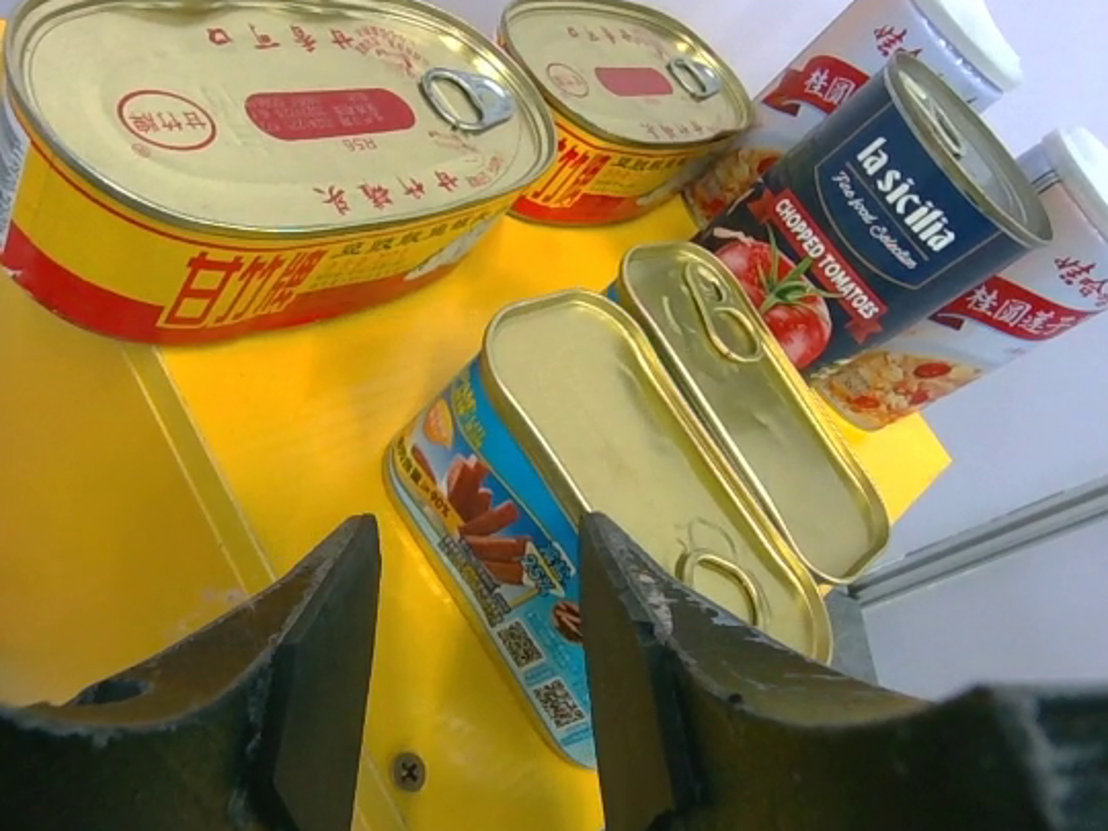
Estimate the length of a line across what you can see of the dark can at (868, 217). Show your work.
True size: about 6.7 cm
Endpoints: (805, 138), (940, 306)
Size in the image = sqrt((940 - 805)^2 + (306 - 138)^2) = 216 px
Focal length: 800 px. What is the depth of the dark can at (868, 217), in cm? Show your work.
Depth = focal length * true size / size in the image = 800 * 6.7 / 216 = 24.8 cm
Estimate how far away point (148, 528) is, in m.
0.198
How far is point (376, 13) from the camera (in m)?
0.215
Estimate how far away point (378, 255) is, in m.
0.186
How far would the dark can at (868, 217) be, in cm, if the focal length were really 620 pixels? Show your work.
Depth = focal length * true size / size in the image = 620 * 6.7 / 216 = 19.2 cm
